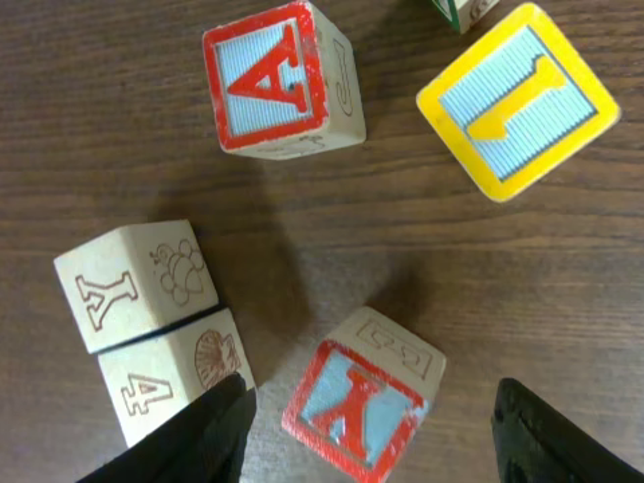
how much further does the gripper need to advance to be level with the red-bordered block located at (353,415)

0.3 in.

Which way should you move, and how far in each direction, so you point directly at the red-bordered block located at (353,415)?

0.1 in to the left / 0.5 in down.

